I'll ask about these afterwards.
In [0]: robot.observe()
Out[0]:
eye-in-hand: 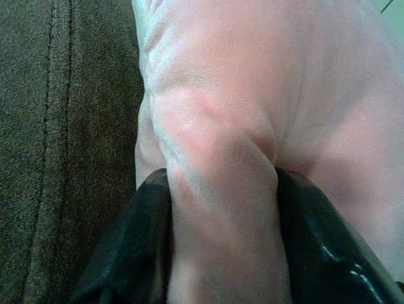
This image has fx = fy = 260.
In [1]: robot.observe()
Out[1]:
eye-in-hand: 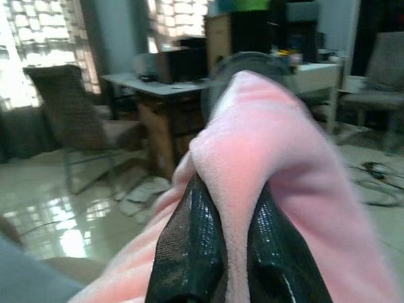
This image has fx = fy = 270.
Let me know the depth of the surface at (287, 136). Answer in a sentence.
From the lens, the surface at (287, 136) is about 96 millimeters away.

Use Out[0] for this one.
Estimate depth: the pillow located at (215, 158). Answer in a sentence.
In camera coordinates, the pillow located at (215, 158) has a depth of 71 millimeters.

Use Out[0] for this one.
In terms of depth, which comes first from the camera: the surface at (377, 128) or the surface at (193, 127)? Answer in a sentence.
Of the surface at (377, 128) and the surface at (193, 127), the lower depth value goes to the surface at (193, 127).

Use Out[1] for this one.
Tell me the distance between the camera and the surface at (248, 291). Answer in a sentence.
The distance between the camera and the surface at (248, 291) comes out to 61 millimeters.

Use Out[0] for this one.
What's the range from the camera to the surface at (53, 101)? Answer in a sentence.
The distance between the camera and the surface at (53, 101) comes out to 118 millimeters.

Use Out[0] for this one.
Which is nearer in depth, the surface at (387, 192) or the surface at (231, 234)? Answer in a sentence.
Checking the surface at (387, 192) against the surface at (231, 234), the one with less depth is the surface at (231, 234).

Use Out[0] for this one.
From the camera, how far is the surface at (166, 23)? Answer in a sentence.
The surface at (166, 23) sits 98 millimeters from the camera.

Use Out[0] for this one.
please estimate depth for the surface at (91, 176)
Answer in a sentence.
Relative to the camera, the surface at (91, 176) sits at a depth of 119 millimeters.

